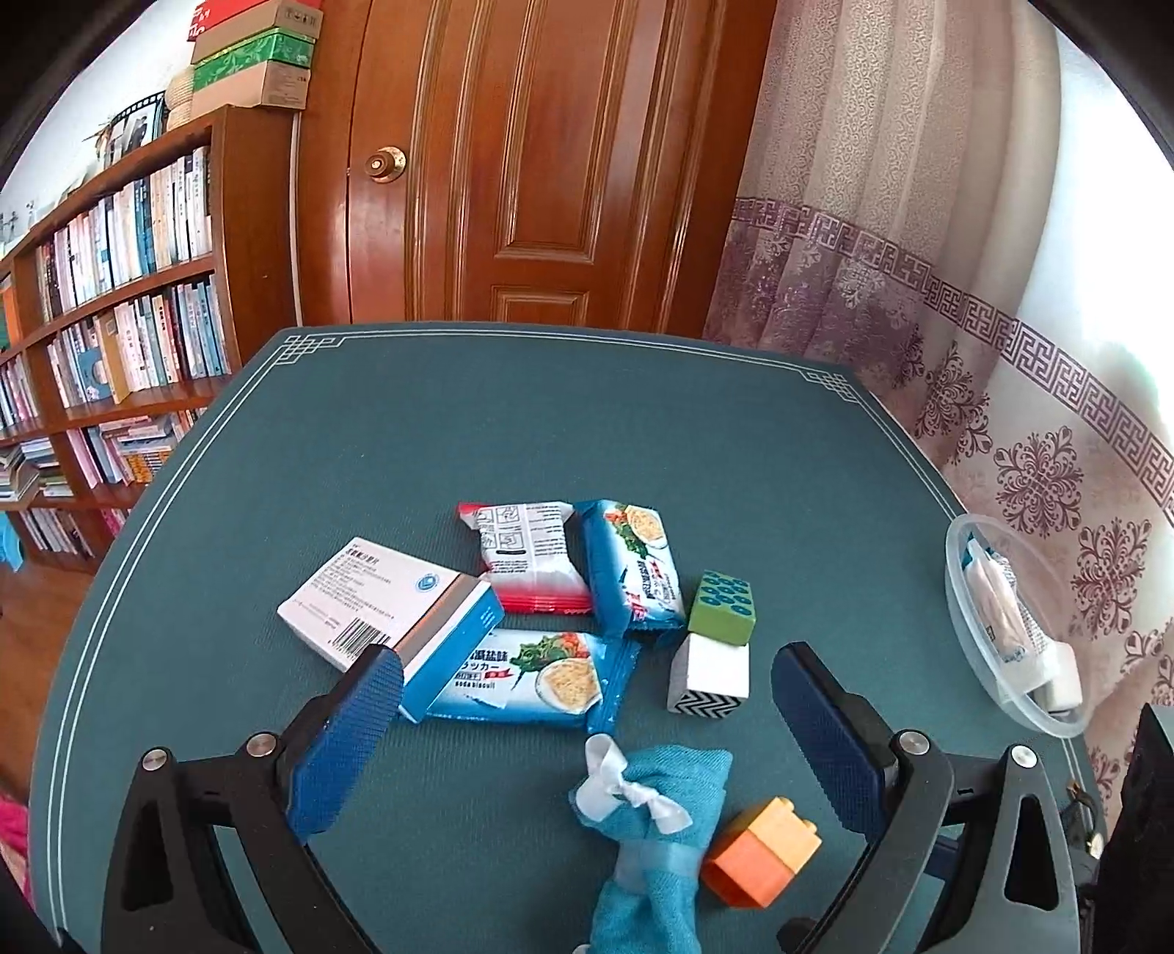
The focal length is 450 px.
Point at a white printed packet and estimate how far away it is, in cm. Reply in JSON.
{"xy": [532, 574], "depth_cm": 22.1}
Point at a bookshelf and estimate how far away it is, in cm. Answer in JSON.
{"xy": [263, 260], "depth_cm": 54.7}
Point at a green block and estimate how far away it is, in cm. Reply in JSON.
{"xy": [723, 604], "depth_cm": 20.3}
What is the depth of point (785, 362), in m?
0.530
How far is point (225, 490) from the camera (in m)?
0.253
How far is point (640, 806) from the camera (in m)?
0.136
